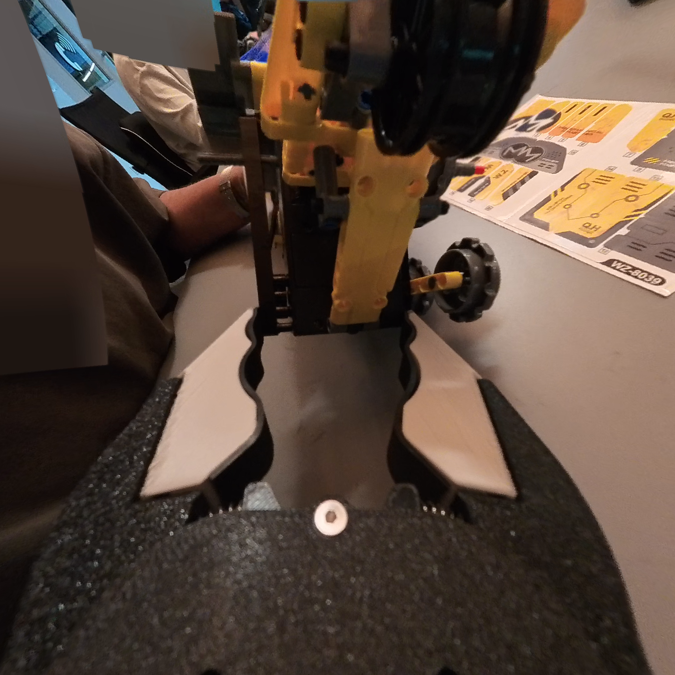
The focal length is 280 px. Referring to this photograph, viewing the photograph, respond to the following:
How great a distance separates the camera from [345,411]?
0.181 m

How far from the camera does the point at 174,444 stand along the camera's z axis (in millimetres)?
69

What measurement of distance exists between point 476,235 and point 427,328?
13.1 cm

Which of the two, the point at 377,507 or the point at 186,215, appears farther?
the point at 186,215

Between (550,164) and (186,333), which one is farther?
(186,333)

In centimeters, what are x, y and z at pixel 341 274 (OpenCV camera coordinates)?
(0.2, -2.4, 11.0)

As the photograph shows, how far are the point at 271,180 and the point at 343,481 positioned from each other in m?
0.162

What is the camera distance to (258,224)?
13.1 centimetres

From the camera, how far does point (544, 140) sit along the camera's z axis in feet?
0.728

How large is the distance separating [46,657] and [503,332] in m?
0.188

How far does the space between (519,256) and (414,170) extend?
0.132 metres

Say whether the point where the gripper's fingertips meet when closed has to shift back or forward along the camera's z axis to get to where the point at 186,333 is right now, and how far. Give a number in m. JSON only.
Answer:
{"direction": "forward", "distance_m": 0.172}

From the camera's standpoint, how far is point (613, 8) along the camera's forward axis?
0.268 m

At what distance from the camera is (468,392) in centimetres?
8.5

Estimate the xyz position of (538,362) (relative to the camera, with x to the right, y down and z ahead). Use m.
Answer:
(0.103, 0.013, 0.145)

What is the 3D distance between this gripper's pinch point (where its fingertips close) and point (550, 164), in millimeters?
199

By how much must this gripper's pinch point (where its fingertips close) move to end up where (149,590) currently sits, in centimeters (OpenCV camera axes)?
(-2.9, 5.3, -11.0)

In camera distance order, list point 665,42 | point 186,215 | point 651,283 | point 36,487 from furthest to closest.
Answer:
point 186,215 > point 665,42 > point 36,487 > point 651,283

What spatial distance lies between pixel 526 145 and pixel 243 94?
231 millimetres

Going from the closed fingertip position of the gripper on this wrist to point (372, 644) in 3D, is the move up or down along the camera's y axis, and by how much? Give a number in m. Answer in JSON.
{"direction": "down", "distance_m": 0.056}

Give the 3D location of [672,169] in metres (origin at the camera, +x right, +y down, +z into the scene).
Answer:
(0.193, -0.097, 0.163)

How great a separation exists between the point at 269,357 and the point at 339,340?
0.219ft

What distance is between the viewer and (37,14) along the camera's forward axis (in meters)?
3.022

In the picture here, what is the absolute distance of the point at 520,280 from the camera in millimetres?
172

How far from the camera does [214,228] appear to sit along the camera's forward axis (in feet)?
1.208

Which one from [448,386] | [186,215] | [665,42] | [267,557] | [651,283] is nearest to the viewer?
[267,557]

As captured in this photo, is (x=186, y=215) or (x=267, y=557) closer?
(x=267, y=557)
